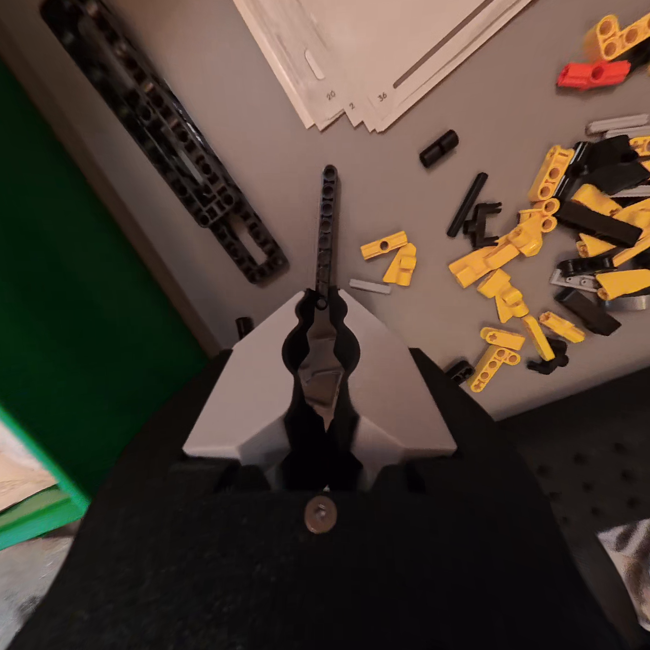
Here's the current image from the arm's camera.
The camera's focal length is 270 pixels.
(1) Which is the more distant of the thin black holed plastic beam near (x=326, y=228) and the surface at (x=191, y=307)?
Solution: surface at (x=191, y=307)
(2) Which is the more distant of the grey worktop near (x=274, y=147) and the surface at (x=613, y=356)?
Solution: surface at (x=613, y=356)
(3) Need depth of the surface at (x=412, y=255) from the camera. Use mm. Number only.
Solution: 146
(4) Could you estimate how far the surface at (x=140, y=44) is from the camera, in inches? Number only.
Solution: 5.0
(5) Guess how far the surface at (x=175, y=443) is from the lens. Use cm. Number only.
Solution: 6.6
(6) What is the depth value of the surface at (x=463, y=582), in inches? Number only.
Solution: 1.7
